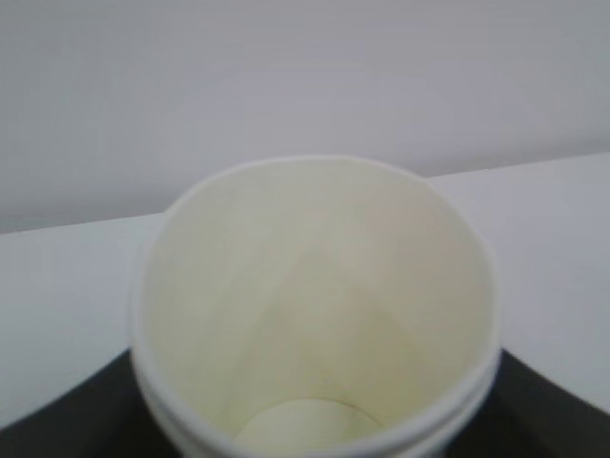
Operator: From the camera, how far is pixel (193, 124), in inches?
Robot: 9.4 in
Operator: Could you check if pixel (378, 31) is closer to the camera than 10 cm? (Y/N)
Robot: N
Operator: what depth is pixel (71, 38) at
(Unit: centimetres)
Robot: 20.4 cm
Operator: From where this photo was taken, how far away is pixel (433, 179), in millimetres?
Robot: 266 mm
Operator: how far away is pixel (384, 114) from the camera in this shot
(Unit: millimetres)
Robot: 264 mm
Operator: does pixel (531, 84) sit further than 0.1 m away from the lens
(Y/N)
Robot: Y
